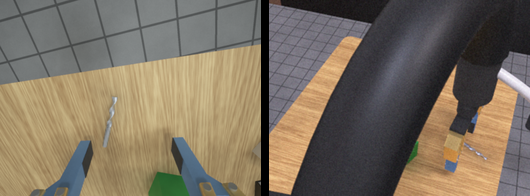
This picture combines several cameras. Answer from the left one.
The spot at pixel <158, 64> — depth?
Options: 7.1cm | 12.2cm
12.2cm
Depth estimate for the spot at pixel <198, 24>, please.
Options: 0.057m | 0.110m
0.110m
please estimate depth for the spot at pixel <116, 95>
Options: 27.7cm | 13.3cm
13.3cm
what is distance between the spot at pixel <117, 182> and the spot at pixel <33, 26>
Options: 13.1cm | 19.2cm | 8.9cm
19.2cm
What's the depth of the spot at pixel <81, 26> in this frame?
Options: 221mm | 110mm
110mm
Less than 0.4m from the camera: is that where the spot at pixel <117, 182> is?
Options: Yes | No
Yes
